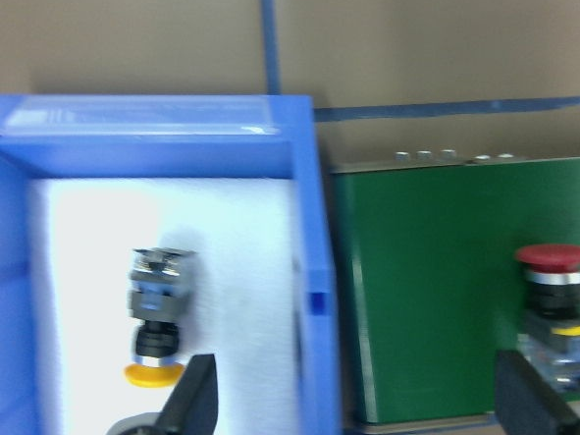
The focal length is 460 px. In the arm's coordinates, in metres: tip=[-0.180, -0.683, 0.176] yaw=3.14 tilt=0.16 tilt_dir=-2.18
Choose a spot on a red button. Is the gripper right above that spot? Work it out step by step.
Red button: pixel (546, 257)
Where the gripper would land: (337, 333)
Error right in the picture ~ 0.128 m
Error up in the picture ~ 0.023 m
Picture right, in the arm's axes = (cos(yaw), sin(yaw)) = (cos(3.14), sin(3.14)) = (-1.000, 0.002)
Picture up, in the arm's axes = (-sin(yaw), cos(yaw)) = (-0.002, -1.000)
Move = error right * picture right + error up * picture up = 0.128 * (-1.000, 0.002) + 0.023 * (-0.002, -1.000) = (-0.128, -0.023) m
Goal = tip + move = (-0.180, -0.683) + (-0.128, -0.023) = (-0.308, -0.706) m
Length of the move = sqrt((-0.128)**2 + (-0.023)**2) = 0.130 m
Lined up (within 0.02 m)? 0.130 >= 0.02, so no
